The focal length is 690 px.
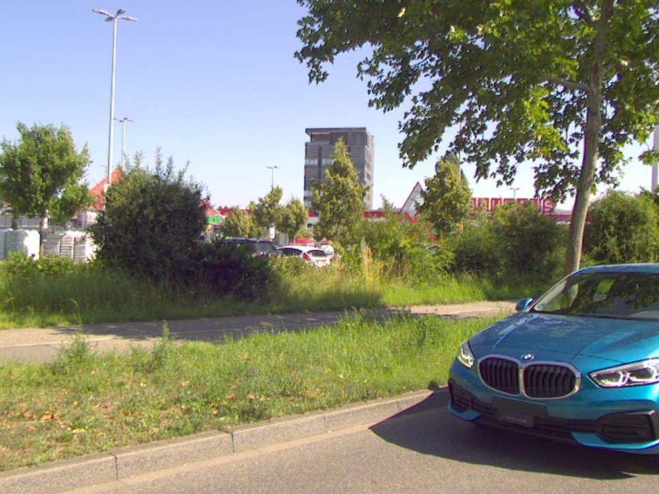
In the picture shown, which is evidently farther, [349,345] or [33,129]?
[33,129]

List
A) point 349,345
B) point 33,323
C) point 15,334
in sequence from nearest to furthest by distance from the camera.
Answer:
point 349,345 → point 15,334 → point 33,323

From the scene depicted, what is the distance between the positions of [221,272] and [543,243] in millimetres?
15143

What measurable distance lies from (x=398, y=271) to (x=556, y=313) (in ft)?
52.6

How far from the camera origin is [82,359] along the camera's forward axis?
770 cm

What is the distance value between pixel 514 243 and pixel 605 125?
12.5 meters

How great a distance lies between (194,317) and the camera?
14322 mm

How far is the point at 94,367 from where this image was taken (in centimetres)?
783

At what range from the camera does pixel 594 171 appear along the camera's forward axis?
15.9m

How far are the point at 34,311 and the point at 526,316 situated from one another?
1012 centimetres

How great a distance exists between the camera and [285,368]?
729cm

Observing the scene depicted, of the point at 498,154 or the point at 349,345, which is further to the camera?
the point at 498,154

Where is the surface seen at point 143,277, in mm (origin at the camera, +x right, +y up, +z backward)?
(-4374, -690, -15771)

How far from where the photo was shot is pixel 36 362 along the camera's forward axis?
799 cm

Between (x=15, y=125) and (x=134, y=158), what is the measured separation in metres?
21.5

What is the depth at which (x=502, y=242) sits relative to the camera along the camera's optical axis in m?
24.9

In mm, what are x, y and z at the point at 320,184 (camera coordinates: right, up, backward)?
(-489, 2740, -31534)

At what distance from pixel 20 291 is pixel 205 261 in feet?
15.9

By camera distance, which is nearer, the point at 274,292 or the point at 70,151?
the point at 274,292

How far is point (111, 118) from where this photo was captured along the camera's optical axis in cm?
3430

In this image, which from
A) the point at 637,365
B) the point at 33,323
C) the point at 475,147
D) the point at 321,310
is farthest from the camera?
the point at 321,310

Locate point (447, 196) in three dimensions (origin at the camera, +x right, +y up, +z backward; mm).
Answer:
(5833, 2470, -35630)

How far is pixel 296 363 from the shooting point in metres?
7.84
